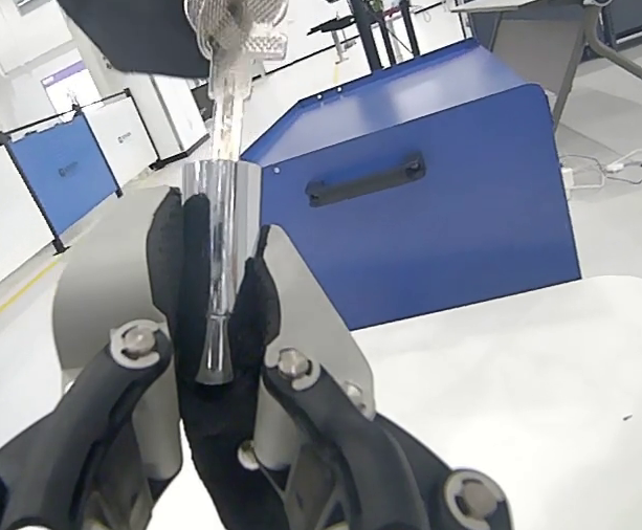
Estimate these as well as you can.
Input: How far is pixel (575, 144) from where the picture was taken?
A: 274 cm
B: 723 cm
C: 445 cm
Output: A
Input: If I drew a straight line from pixel (2, 304) to pixel (518, 149), how long would it be?
A: 208 cm
B: 384 cm
Output: B
Input: I want to know how far pixel (602, 86) is from pixel (575, 144).
A: 97 cm
B: 188 cm
C: 700 cm
D: 363 cm
Output: A
Input: depth from camera for pixel (81, 514)
A: 2 cm
B: 6 cm
C: 3 cm
D: 5 cm
Output: B
Input: Pixel (452, 489) or pixel (637, 122): which one is farther away from the camera?
A: pixel (637, 122)
B: pixel (452, 489)
Output: A
Input: Pixel (452, 489) is how far from pixel (637, 122)?
A: 1198 cm
B: 612 cm
C: 313 cm
D: 160 cm
Output: C
Input: What is the depth value of pixel (2, 304)?
A: 340 cm
B: 188 cm
Output: A
